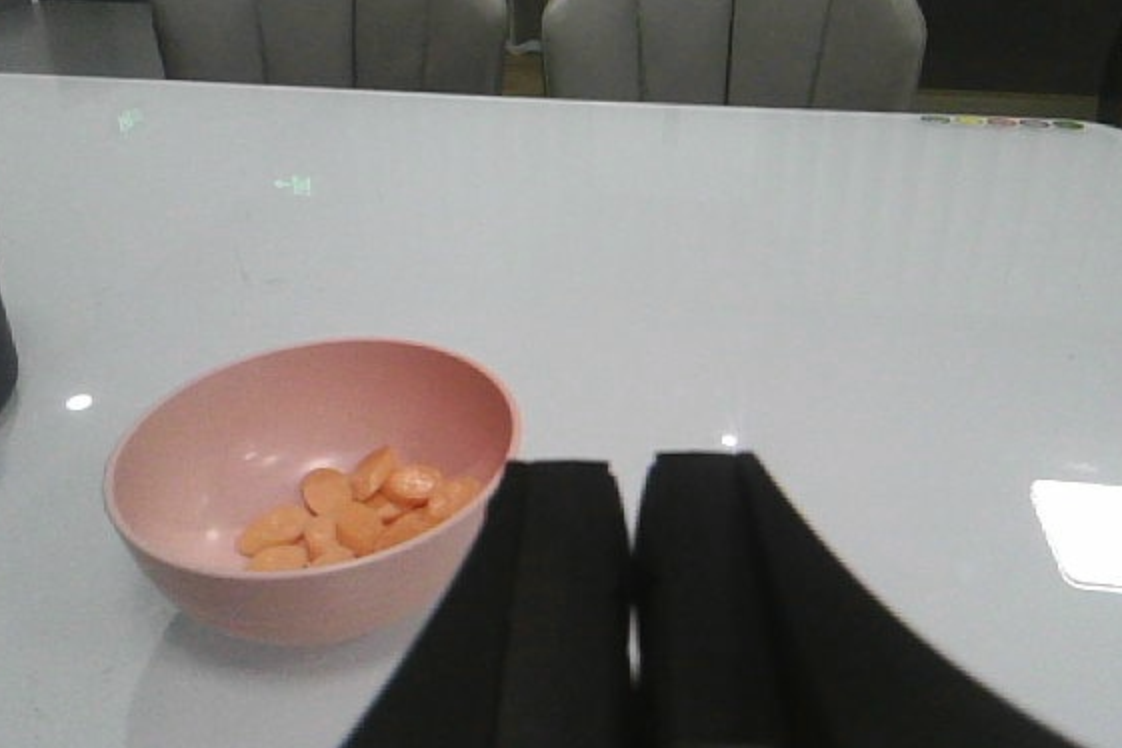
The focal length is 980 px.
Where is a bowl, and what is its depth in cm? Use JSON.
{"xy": [225, 449], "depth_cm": 37.2}
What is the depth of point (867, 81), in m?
1.183
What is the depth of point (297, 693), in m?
0.312
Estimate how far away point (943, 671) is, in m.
0.078
